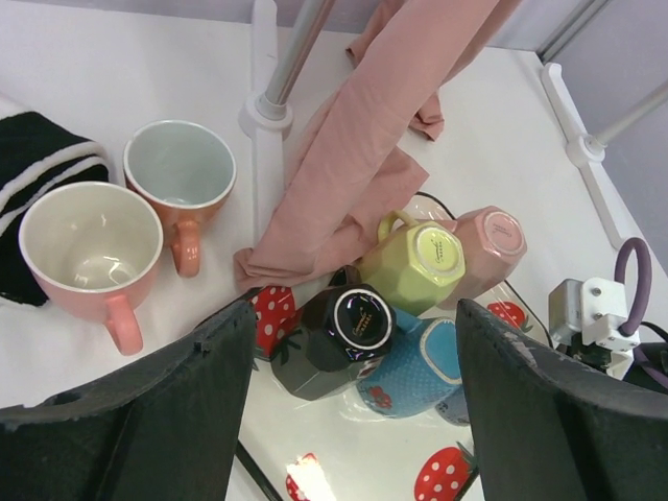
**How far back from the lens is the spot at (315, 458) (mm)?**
384 mm.

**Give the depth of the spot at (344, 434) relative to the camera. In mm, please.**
402 mm.

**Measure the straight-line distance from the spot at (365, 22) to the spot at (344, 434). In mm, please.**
551 mm.

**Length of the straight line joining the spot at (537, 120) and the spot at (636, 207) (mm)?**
244 mm.

